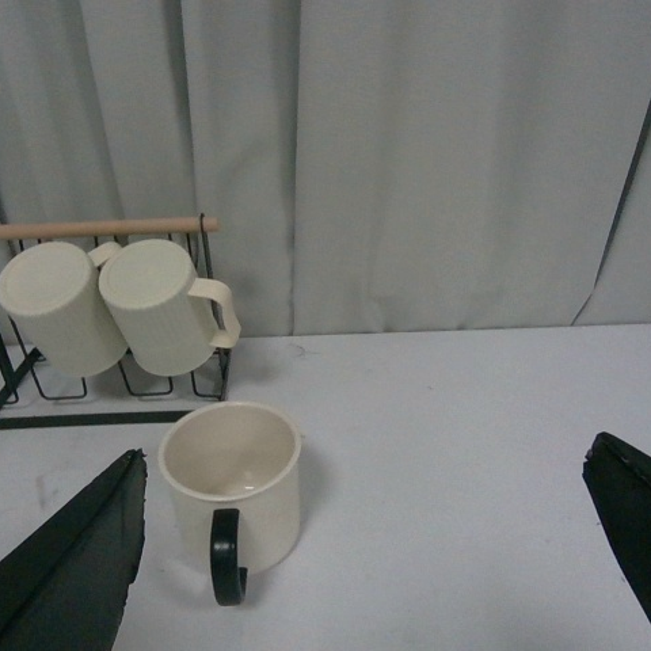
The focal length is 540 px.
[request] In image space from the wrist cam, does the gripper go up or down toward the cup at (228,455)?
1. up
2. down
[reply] 2. down
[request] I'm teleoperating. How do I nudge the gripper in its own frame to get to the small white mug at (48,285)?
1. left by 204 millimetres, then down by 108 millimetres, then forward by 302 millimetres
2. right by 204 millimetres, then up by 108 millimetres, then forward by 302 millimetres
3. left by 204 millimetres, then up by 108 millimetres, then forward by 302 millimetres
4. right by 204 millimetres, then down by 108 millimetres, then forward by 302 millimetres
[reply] 1. left by 204 millimetres, then down by 108 millimetres, then forward by 302 millimetres
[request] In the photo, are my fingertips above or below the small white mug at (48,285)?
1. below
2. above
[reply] 1. below
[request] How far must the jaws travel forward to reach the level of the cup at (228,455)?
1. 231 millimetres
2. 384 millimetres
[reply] 1. 231 millimetres
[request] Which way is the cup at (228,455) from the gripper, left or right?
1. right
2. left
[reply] 2. left
